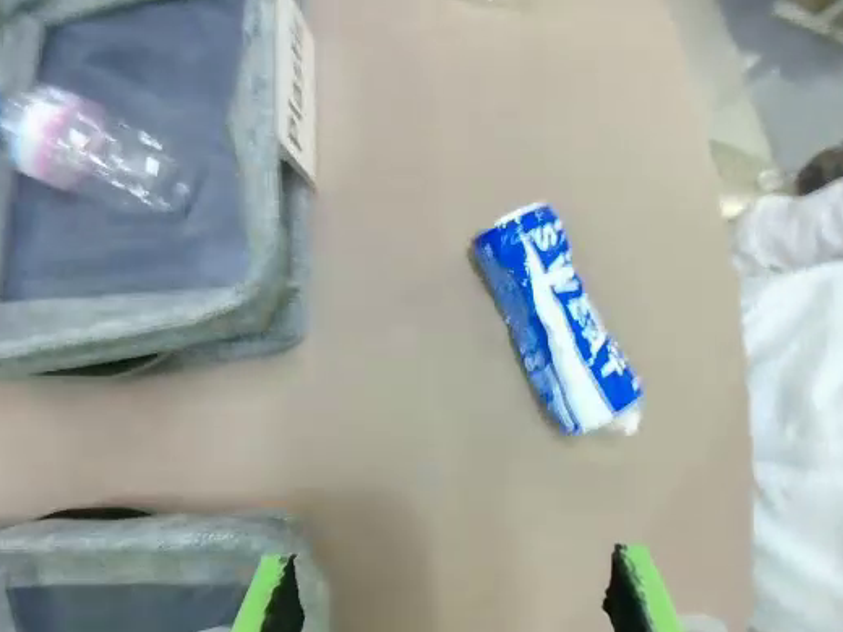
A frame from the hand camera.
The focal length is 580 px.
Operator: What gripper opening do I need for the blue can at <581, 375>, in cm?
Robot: 5.1 centimetres
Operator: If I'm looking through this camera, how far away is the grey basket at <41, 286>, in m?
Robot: 0.283 metres
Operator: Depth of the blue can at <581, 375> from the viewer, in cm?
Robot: 30.6 centimetres
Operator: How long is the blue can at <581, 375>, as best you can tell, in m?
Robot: 0.127 metres
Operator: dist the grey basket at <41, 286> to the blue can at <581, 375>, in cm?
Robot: 31.6 centimetres
